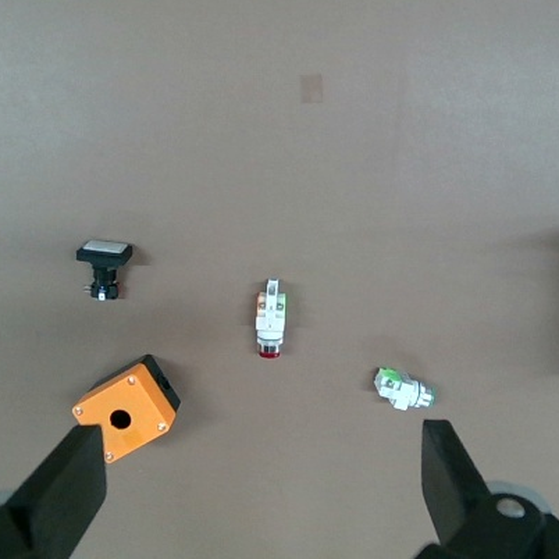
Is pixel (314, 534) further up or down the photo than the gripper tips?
down
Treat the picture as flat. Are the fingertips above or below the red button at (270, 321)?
below
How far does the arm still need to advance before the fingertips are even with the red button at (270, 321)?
40 cm
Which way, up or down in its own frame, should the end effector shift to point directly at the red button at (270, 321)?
down
